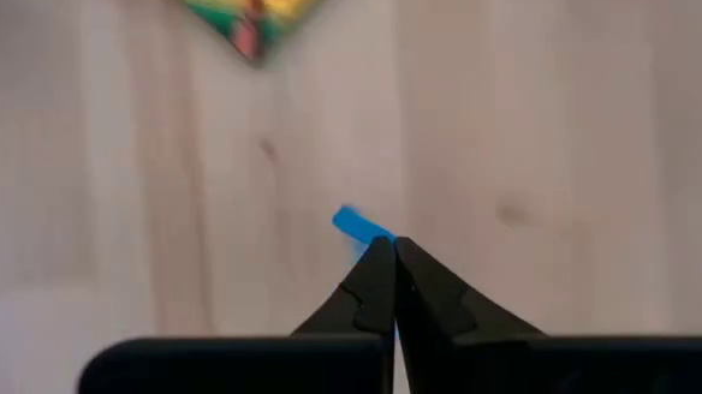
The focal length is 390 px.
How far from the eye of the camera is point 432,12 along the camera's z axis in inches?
7.43

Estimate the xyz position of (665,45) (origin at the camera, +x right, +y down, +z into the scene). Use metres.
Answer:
(0.172, -0.083, 0.207)

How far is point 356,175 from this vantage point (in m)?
0.185

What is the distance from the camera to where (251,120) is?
17.8 centimetres

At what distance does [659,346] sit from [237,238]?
16.4cm

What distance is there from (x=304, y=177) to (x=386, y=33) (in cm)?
8.0

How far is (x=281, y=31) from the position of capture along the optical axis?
178 millimetres

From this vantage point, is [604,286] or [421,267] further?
[604,286]

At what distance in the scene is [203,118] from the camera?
0.575 feet

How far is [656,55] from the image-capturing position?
0.206m

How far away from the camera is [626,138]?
204 millimetres

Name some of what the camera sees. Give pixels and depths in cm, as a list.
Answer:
- counter [553,118]: 19.8 cm

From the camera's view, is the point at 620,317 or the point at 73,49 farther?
the point at 620,317

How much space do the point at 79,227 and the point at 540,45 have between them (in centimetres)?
23.5

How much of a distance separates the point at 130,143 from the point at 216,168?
38 mm

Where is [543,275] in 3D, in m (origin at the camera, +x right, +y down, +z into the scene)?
(0.099, 0.040, 0.199)

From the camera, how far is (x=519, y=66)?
0.641ft

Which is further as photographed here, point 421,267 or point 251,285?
point 251,285
